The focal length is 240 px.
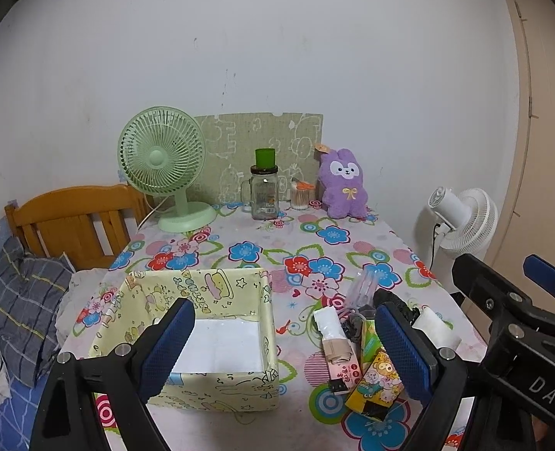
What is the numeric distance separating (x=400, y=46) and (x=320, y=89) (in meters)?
0.354

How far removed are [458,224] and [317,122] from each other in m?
0.608

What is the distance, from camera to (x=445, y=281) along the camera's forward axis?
1.099 m

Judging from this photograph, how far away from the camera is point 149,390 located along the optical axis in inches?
2.33

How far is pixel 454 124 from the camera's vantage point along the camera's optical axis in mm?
689

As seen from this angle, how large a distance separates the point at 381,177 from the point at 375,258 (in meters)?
0.413

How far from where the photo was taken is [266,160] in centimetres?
59.3

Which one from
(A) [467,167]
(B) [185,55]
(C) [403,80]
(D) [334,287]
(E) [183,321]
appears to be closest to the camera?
(E) [183,321]

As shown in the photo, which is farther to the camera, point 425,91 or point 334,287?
point 425,91

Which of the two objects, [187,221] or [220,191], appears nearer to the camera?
[187,221]

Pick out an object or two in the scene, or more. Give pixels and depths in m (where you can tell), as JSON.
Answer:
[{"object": "green cup", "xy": [265, 158], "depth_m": 0.592}, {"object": "open yellow cartoon box", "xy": [200, 285], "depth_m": 0.299}, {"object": "white roll", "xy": [438, 329], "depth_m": 0.225}, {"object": "green desk fan", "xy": [163, 166], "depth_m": 0.470}, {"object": "purple plush rabbit", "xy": [345, 183], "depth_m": 0.647}, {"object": "bed", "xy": [75, 225]}]

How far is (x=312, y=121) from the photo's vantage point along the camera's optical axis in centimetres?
67.9

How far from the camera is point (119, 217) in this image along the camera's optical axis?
713mm

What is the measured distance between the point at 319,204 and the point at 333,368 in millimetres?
559

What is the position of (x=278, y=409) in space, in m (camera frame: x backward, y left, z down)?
(-0.214, 0.000, 0.211)

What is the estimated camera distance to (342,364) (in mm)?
258

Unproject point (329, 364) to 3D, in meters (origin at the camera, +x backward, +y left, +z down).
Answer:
(-0.260, -0.065, 0.176)

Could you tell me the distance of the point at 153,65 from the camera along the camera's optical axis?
536 millimetres
